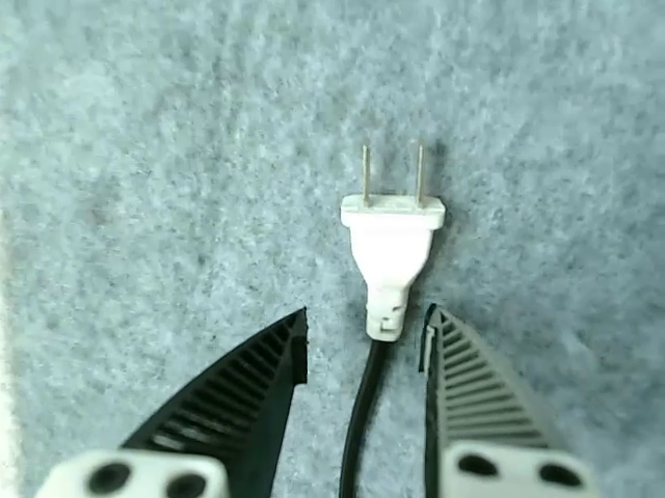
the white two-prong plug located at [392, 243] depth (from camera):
12.2 cm
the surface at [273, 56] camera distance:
11.8 cm
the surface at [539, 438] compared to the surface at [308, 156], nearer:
The surface at [539, 438]
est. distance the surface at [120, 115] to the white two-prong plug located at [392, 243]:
8.3 cm
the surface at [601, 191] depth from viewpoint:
11.6 cm
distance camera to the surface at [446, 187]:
12.2 cm
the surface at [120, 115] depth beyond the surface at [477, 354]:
2.7 cm
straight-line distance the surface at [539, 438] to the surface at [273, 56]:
10.2 cm
